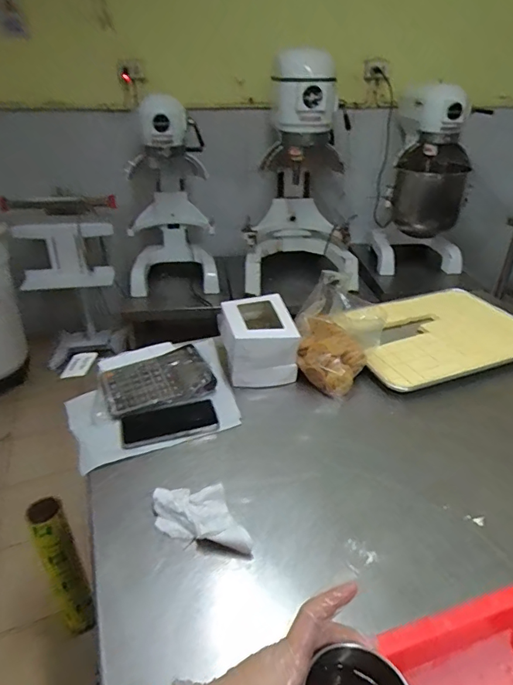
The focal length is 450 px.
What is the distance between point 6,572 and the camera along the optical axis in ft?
4.893

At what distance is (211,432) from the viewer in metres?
0.794

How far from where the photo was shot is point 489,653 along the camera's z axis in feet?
1.564

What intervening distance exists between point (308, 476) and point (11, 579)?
1283 mm

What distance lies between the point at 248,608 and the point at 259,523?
0.120 m

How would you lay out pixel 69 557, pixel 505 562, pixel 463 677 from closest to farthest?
pixel 463 677 → pixel 505 562 → pixel 69 557

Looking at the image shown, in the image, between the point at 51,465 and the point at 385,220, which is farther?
the point at 385,220

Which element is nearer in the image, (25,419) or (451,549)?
(451,549)

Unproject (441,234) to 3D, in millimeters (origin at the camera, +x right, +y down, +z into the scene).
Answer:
(991, -578, 2397)

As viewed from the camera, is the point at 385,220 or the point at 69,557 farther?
the point at 385,220

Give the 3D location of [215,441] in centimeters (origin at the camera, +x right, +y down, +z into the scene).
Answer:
(-7.2, 17.2, 78.2)

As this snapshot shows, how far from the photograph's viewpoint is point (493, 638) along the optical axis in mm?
485

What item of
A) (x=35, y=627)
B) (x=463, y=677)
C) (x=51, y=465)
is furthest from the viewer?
(x=51, y=465)

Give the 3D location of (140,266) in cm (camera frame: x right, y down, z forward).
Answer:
(-58.0, -38.0, 224.6)

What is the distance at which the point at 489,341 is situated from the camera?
3.524 ft

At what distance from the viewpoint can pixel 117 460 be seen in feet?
2.425

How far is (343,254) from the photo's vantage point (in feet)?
7.539

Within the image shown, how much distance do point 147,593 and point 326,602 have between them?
294 millimetres

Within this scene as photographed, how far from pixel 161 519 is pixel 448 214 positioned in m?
2.264

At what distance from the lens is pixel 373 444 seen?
0.766 m

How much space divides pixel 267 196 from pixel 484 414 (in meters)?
1.780

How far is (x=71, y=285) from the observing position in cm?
216.9

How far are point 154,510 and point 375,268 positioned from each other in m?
1.973
